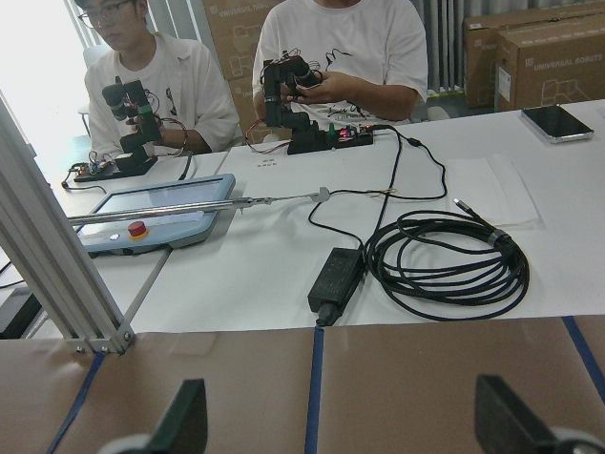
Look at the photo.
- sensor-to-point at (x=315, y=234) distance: 741 millimeters
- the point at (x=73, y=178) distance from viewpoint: 1138 millimeters
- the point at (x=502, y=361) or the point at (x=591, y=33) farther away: The point at (x=591, y=33)
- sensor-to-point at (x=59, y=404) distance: 443 millimeters
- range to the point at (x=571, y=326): 407 millimeters
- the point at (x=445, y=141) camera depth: 926 millimeters
